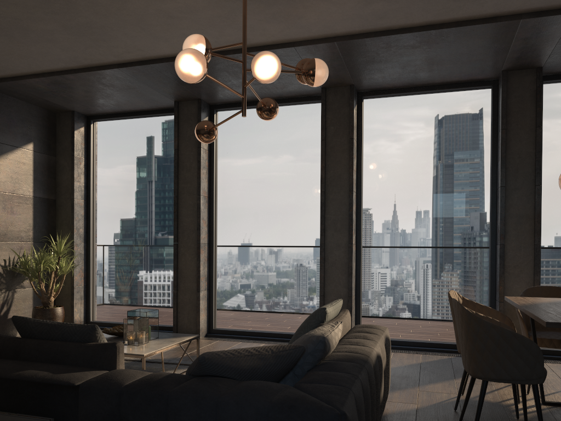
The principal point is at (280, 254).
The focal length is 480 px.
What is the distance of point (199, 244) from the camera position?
239 inches

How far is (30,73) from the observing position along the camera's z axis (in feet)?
17.6

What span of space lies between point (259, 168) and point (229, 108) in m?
0.88

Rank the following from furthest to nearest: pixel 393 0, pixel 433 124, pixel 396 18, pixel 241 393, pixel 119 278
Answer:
pixel 119 278
pixel 433 124
pixel 396 18
pixel 393 0
pixel 241 393

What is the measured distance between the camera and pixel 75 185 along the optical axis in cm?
665

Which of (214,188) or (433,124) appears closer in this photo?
(433,124)

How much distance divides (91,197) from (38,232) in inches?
34.0

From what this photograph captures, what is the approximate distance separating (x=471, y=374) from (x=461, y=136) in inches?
134

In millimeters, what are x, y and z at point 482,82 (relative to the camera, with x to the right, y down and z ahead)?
(2224, -1893, 5316)

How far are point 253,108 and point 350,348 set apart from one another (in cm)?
431

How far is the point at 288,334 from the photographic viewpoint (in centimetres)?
600

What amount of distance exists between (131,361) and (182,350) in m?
0.73

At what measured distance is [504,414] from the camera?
3.35 metres

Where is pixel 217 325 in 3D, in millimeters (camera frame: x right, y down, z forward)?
(-820, 921, 6326)

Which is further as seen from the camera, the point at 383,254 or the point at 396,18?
the point at 383,254

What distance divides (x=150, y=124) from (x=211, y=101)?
1.03 m

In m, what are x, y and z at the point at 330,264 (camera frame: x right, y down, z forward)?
(0.57, 0.11, 5.61)

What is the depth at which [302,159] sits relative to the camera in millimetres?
5973

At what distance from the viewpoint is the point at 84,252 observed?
22.4 ft

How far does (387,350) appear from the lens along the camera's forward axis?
10.5 feet

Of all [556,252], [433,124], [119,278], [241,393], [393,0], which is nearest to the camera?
[241,393]

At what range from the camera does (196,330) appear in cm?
609

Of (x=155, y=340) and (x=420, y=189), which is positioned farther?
(x=420, y=189)
